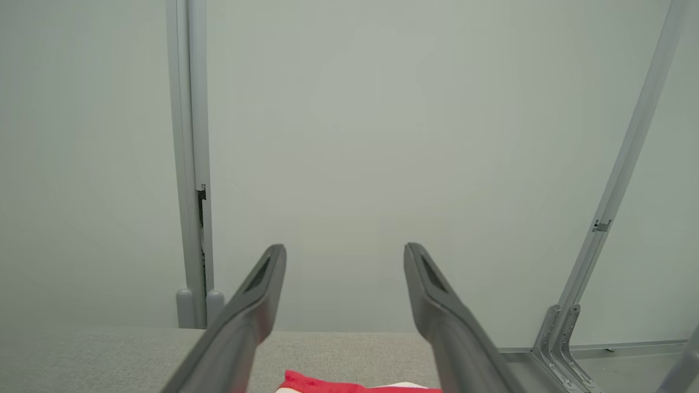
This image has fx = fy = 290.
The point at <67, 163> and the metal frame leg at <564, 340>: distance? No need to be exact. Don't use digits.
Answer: one thousand two hundred eighty-seven millimetres
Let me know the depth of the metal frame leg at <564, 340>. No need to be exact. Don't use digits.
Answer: seven hundred ninety-five millimetres
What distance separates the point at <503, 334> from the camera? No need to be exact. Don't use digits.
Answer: seven hundred ninety-three millimetres
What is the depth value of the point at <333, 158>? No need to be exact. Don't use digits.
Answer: six hundred twenty-seven millimetres
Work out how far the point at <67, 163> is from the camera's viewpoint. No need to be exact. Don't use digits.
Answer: five hundred fifty-five millimetres
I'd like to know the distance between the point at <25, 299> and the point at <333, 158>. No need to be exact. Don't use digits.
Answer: seven hundred sixty-nine millimetres
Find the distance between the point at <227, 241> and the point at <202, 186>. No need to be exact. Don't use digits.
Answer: one hundred twenty-eight millimetres
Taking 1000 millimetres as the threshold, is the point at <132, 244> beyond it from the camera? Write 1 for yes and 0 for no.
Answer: 0
